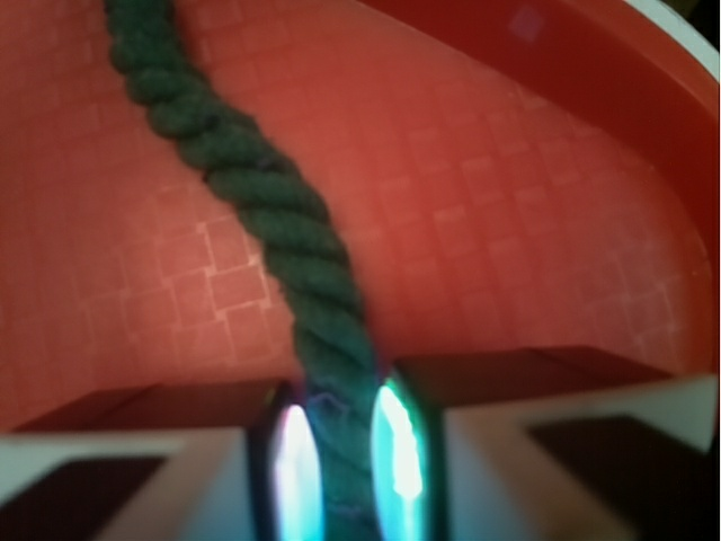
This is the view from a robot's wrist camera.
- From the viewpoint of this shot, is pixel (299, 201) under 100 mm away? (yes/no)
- yes
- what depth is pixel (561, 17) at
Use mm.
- Its depth is about 63 mm.
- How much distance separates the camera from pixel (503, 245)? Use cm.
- Roughly 6.9 cm from the viewpoint.
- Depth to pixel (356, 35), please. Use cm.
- Around 7.4 cm.
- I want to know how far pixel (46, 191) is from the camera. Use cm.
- It's roughly 7.0 cm from the lens.
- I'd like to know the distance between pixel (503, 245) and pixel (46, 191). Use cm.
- It's about 9.1 cm.
